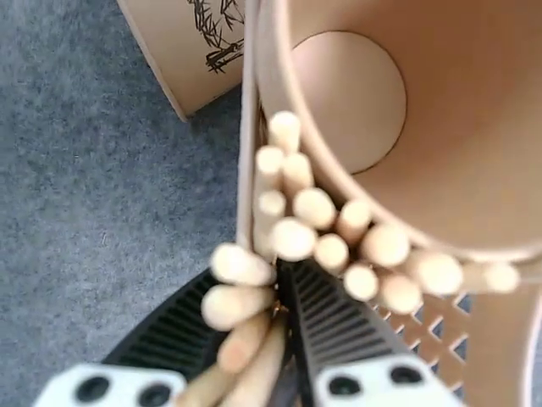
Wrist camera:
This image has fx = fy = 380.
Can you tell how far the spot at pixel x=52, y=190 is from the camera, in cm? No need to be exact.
I'd estimate 23 cm.
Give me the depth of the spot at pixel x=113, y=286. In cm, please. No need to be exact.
Somewhere near 24 cm.
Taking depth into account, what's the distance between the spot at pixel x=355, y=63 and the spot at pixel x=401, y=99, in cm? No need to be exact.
It's about 3 cm.
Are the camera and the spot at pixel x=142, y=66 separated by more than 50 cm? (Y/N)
N.
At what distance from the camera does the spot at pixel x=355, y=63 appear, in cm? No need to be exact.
21 cm from the camera.
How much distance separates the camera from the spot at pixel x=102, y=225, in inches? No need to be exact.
About 9 in.
